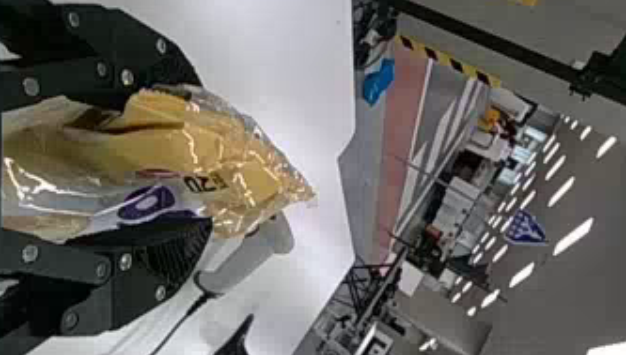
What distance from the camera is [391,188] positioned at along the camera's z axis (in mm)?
5702

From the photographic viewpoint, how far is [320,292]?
155.4 cm

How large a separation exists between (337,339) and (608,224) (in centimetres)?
444.6

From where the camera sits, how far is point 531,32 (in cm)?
207.6

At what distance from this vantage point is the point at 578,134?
9655mm

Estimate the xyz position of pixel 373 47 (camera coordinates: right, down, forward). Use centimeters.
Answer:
(36.8, -79.0, 244.2)

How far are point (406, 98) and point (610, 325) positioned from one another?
300.1 centimetres

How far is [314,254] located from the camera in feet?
3.902

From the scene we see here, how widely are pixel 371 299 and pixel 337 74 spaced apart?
2.869 m

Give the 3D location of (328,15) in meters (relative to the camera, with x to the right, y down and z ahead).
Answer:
(0.020, -0.208, 0.518)

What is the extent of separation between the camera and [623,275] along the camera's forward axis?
4070 mm

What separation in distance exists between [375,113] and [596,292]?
11.348ft

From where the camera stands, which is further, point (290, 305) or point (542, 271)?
point (542, 271)

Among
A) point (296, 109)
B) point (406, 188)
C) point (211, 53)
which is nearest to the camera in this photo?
point (211, 53)

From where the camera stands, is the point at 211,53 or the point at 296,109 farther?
the point at 296,109

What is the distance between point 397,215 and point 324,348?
2687 millimetres

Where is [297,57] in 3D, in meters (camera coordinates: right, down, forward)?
(-0.018, -0.151, 0.511)

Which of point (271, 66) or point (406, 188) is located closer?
point (271, 66)

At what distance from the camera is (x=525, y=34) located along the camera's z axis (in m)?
2.106

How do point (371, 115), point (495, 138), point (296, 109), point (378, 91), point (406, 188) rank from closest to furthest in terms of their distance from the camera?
point (296, 109), point (378, 91), point (371, 115), point (406, 188), point (495, 138)

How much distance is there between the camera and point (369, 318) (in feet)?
11.271

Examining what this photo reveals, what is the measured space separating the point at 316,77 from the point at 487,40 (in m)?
1.076

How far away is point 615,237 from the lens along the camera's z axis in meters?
4.726
